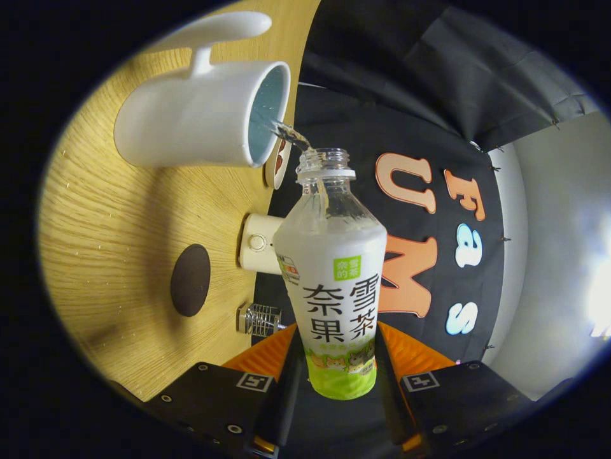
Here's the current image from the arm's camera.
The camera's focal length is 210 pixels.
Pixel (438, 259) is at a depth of 70.6 centimeters.
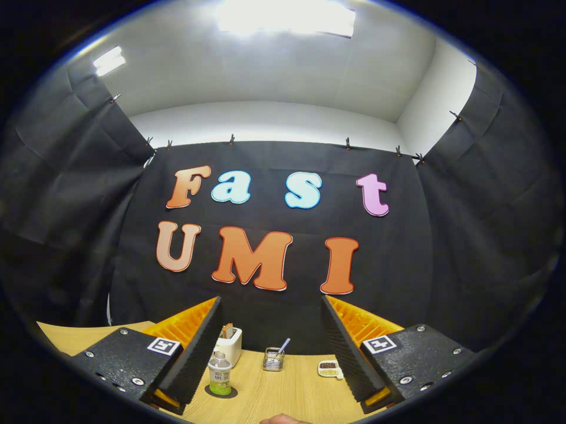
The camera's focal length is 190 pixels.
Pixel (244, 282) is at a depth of 76.1 centimeters.
